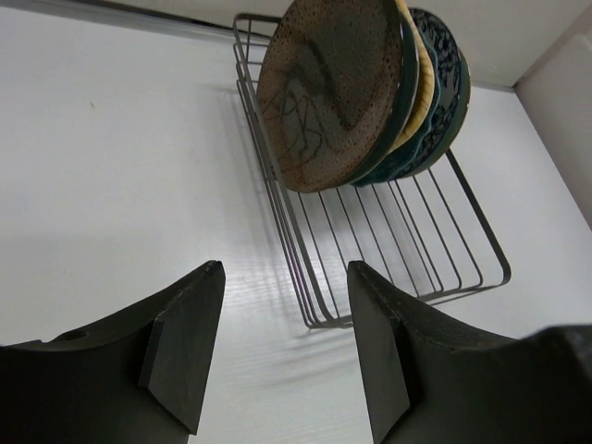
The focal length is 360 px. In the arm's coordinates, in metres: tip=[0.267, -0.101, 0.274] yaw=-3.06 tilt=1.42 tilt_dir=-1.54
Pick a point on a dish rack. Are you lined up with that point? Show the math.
Dish rack: at (420, 228)
Going straight down, the gripper lands at: (207, 366)
Error right in the picture ≈ 0.290 m
Error up in the picture ≈ 0.210 m
Picture right, in the arm's axes = (cos(yaw), sin(yaw)) = (cos(-3.06), sin(-3.06)) = (-0.997, -0.082)
Picture up, in the arm's axes = (-sin(yaw), cos(yaw)) = (0.082, -0.997)
Move = error right × picture right + error up × picture up = 0.290 × (-0.997, -0.082) + 0.210 × (0.082, -0.997) = (-0.272, -0.233) m
Target = tip + move = (0.267, -0.101) + (-0.272, -0.233) = (-0.005, -0.334) m
Length of the move = √((-0.272)² + (-0.233)²) = 0.358 m
Lined up (within 0.02 m)? 0.358 ≥ 0.02, so no
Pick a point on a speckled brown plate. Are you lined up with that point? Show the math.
Speckled brown plate: at (329, 78)
Going straight down, the gripper lands at: (207, 366)
Error right in the picture ≈ 0.083 m
Error up in the picture ≈ 0.290 m
Picture right, in the arm's axes = (cos(yaw), sin(yaw)) = (cos(-3.06), sin(-3.06)) = (-0.997, -0.082)
Picture up, in the arm's axes = (-sin(yaw), cos(yaw)) = (0.082, -0.997)
Move = error right × picture right + error up × picture up = 0.083 × (-0.997, -0.082) + 0.290 × (0.082, -0.997) = (-0.059, -0.296) m
Target = tip + move = (0.267, -0.101) + (-0.059, -0.296) = (0.208, -0.397) m
Length of the move = √((-0.059)² + (-0.296)²) = 0.302 m
Lined up (within 0.02 m)? 0.302 ≥ 0.02, so no
